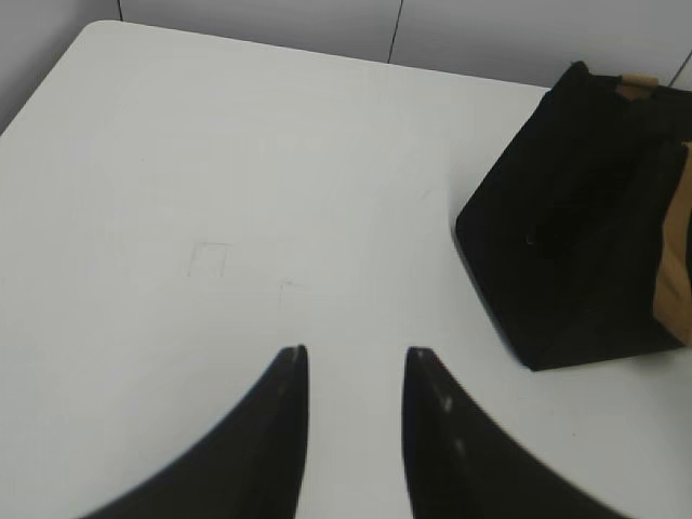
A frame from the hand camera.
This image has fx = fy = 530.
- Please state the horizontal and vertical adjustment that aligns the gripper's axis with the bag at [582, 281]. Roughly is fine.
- 15 centimeters right / 8 centimeters down
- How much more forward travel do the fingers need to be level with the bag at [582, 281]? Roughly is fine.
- 22 centimeters
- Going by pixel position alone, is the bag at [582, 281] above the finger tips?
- yes
